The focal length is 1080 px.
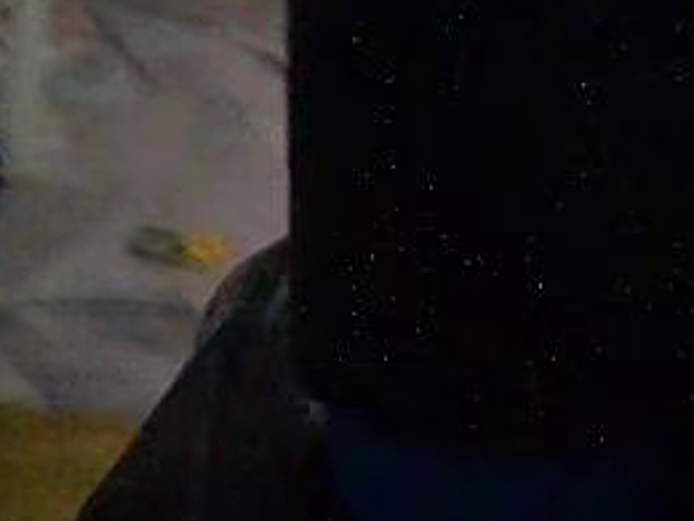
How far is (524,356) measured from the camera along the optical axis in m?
0.059

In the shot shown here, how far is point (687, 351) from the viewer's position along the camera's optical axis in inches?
2.40

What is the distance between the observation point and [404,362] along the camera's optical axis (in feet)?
0.200

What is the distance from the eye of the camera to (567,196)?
56 millimetres

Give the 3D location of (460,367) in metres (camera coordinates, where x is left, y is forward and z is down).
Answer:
(-0.006, 0.060, 0.006)

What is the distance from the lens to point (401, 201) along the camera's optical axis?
57 millimetres

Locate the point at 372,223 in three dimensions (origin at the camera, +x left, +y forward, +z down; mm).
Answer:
(-1, 58, -2)

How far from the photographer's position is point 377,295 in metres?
0.060

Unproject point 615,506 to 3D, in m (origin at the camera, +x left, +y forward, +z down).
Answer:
(-0.015, 0.063, 0.014)

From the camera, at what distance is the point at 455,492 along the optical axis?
0.204 ft

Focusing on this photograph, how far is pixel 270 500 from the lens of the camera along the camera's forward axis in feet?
0.204

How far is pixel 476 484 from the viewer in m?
0.062
